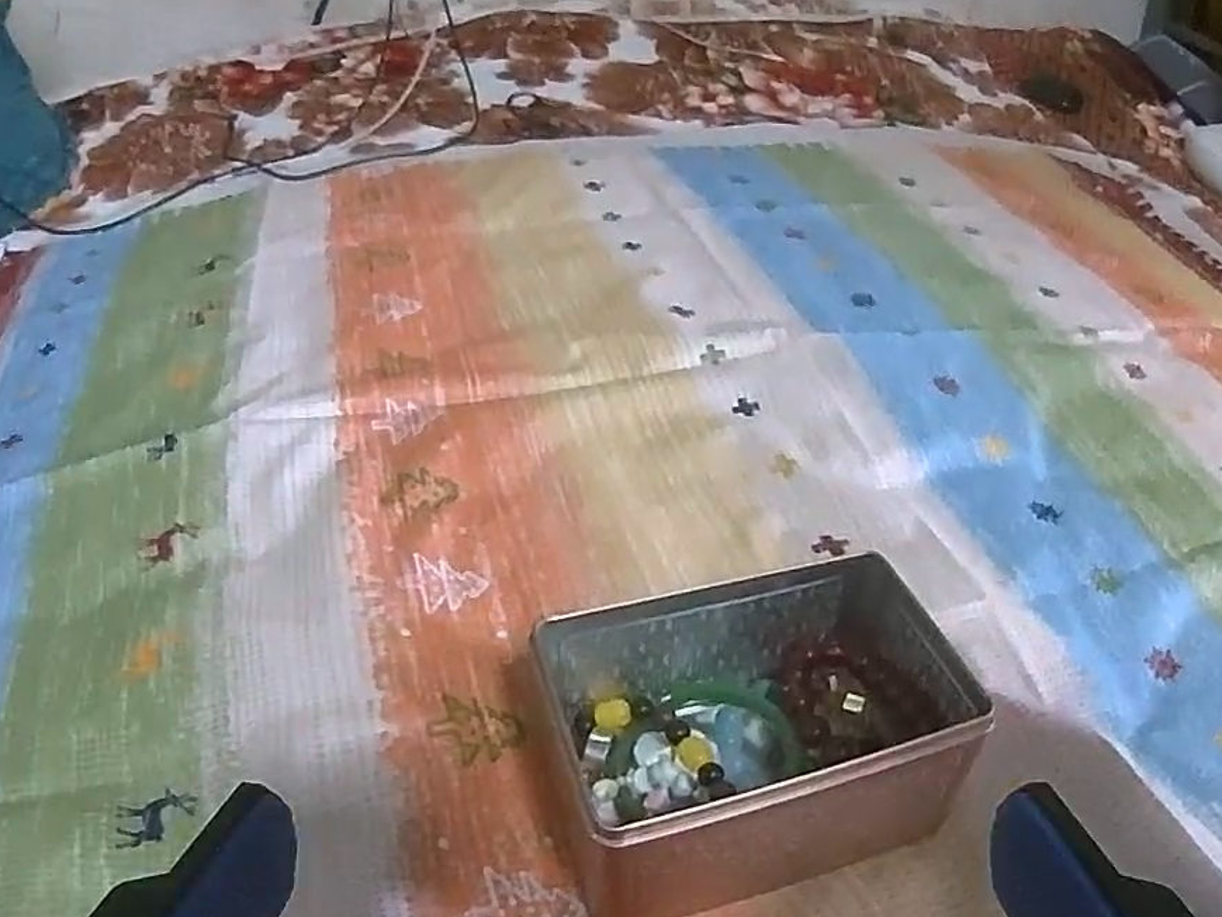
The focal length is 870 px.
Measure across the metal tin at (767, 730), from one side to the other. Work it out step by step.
True span: about 11.2 cm
Edges: (732, 583), (803, 878)
Apparent span = sqrt((803 - 732)^2 + (878 - 583)^2) = 303 px
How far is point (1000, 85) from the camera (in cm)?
101.2
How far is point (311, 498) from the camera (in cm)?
42.3
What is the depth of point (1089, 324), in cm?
61.7
